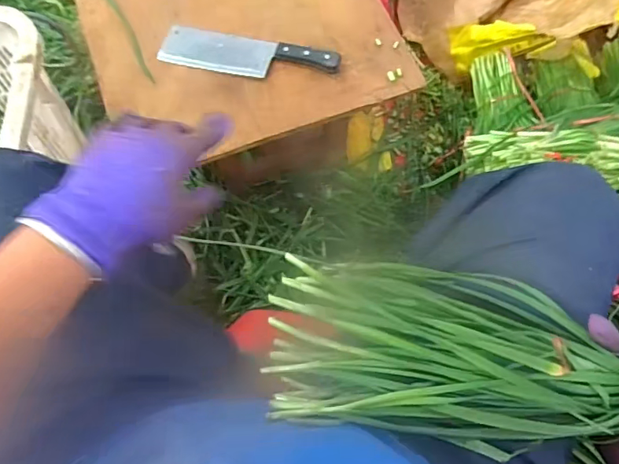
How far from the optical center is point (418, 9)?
1166mm

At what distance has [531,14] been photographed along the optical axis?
111.5 centimetres

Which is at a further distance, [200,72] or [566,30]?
[566,30]

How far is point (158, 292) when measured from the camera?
18.18 inches

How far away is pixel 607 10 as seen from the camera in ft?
2.70

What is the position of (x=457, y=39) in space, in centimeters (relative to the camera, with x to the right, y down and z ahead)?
(29.0, -37.7, 95.8)

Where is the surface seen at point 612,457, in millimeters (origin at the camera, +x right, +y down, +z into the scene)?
(237, 176, 375)

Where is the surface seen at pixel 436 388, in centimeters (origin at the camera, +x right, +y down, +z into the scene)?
(9.3, 11.4, 35.9)

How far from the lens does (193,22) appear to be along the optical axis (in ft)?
2.63

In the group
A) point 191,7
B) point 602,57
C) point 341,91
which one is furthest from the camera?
point 602,57

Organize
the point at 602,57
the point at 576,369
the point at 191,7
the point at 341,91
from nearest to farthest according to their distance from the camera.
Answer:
the point at 576,369, the point at 341,91, the point at 191,7, the point at 602,57

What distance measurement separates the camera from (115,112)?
73.3 centimetres

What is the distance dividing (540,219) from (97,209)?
1.181 ft

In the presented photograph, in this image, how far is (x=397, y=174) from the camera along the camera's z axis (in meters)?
0.98

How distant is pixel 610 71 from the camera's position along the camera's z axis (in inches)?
35.99

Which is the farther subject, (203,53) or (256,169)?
(256,169)

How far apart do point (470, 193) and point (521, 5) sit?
0.86 metres

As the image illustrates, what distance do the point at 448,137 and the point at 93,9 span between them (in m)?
0.68

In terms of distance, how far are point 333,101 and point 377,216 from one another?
25.1 centimetres

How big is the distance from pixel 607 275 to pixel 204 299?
22.53 inches

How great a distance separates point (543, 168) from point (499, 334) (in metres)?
0.19

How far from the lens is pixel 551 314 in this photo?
0.37 m

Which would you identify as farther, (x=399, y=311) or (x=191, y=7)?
(x=191, y=7)
